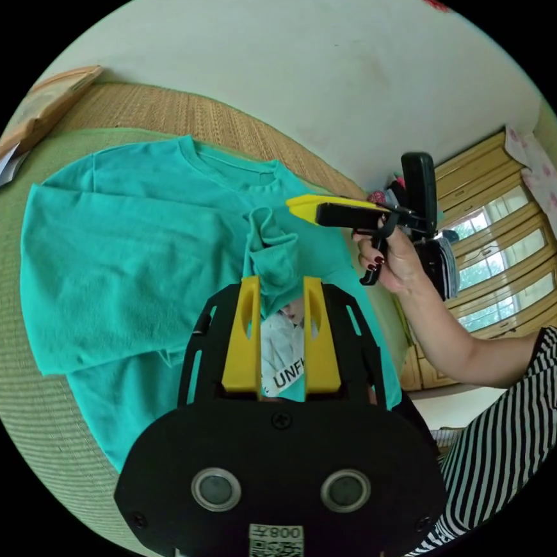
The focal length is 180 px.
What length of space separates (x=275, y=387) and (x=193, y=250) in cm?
19.8

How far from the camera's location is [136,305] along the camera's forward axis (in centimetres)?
14.1

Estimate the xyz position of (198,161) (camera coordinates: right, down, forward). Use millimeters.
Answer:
(-141, -207, 265)

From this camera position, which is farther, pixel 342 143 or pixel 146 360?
pixel 342 143

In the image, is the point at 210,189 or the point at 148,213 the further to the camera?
the point at 210,189

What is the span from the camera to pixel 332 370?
0.217 ft

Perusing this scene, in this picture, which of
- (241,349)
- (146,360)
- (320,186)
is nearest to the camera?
(241,349)

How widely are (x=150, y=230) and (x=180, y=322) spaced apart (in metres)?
0.113

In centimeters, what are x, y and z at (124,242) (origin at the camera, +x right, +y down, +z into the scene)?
(-16.6, -4.1, 15.2)

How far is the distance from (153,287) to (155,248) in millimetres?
44

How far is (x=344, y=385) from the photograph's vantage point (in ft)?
0.198

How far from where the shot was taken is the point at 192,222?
0.214m

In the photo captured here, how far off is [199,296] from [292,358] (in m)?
0.153

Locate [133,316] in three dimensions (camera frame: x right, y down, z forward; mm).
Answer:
(-138, 34, 136)

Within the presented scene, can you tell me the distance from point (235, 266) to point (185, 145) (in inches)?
9.80

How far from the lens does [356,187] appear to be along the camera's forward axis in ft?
3.510

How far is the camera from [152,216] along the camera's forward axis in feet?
0.606

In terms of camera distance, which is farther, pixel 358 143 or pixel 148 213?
pixel 358 143

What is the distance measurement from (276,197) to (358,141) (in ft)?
2.503

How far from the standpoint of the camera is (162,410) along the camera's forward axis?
0.121 metres

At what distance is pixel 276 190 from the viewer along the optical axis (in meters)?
0.373

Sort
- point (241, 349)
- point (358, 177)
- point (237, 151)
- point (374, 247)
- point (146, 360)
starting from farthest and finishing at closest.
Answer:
point (358, 177), point (237, 151), point (374, 247), point (146, 360), point (241, 349)

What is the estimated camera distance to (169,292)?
6.62 inches
